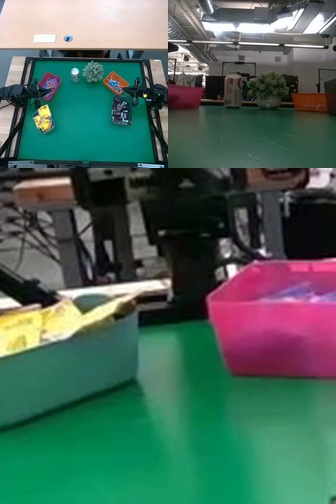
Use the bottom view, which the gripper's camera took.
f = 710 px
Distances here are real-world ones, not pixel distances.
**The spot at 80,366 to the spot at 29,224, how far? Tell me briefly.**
Around 1.828 m.

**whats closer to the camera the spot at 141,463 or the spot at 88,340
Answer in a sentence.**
The closer one is the spot at 141,463.

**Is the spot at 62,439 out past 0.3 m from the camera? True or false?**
True.

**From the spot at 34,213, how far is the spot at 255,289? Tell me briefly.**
Around 1.769 m.

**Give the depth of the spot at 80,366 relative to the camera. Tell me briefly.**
Approximately 0.609 m.

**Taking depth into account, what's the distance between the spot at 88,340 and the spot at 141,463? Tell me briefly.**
Close to 0.136 m.

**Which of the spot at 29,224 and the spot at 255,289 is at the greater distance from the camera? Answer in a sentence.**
The spot at 29,224 lies farther out.

